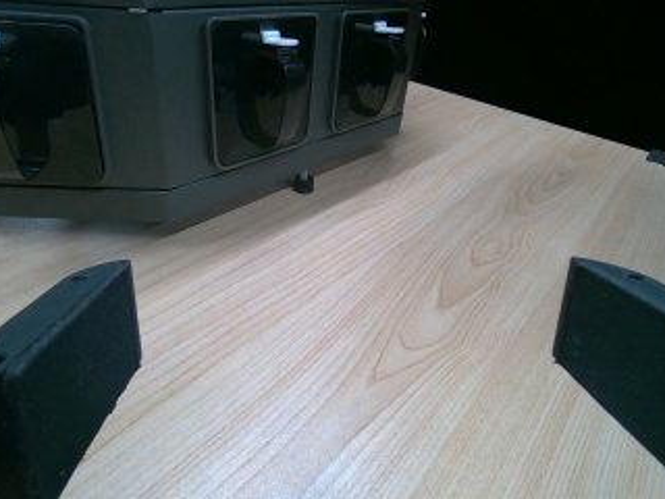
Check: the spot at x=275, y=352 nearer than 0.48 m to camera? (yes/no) Yes.
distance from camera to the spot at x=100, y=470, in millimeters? ~151 mm.
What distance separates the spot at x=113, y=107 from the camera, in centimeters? ~21.7 cm.
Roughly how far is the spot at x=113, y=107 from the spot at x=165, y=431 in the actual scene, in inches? ~6.1 in.
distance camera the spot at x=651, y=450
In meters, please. ~0.081 m.
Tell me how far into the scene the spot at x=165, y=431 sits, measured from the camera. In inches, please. ~6.6 in.
